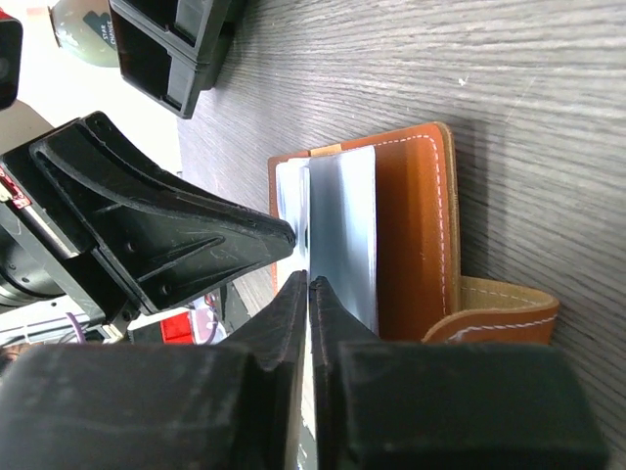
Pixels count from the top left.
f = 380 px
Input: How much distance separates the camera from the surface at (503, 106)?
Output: The distance between the lens and the surface at (503, 106) is 0.090 m.
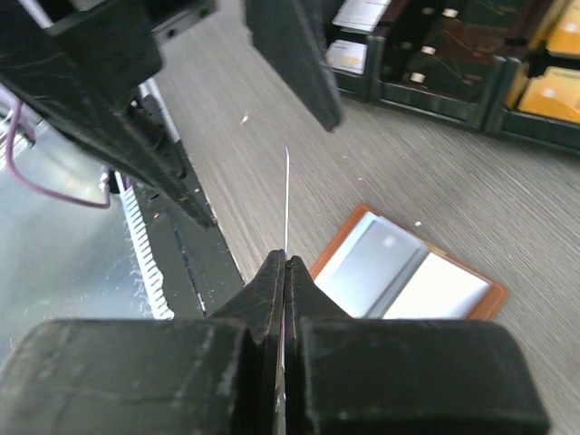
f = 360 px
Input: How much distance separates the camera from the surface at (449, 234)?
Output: The distance between the lens and the surface at (449, 234) is 0.329 m.
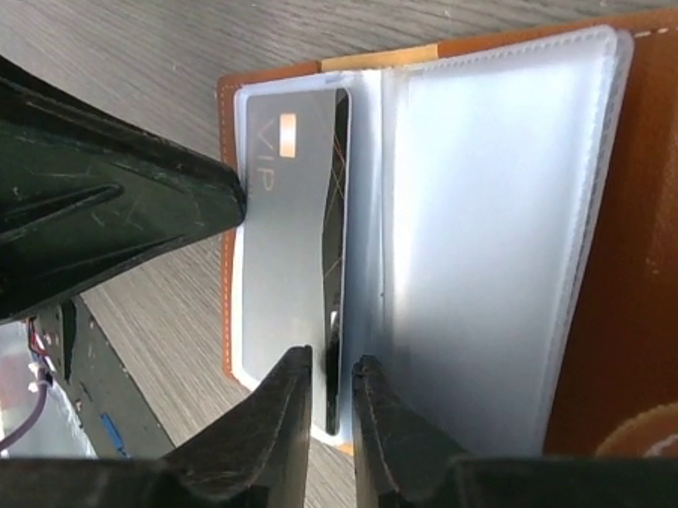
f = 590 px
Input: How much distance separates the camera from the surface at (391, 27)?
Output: The distance between the lens and the surface at (391, 27) is 0.136 m.
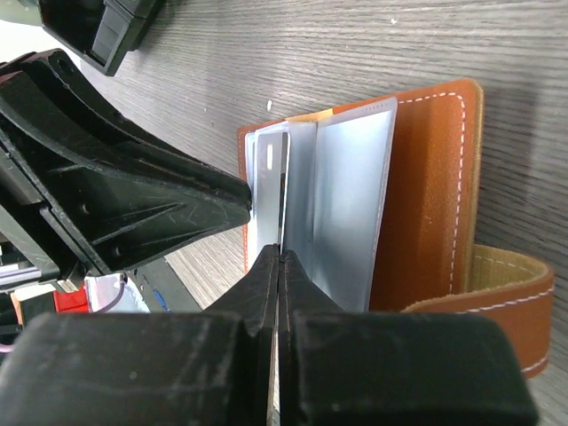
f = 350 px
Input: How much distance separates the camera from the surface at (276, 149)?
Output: The distance between the lens and the surface at (276, 149) is 0.163 m.
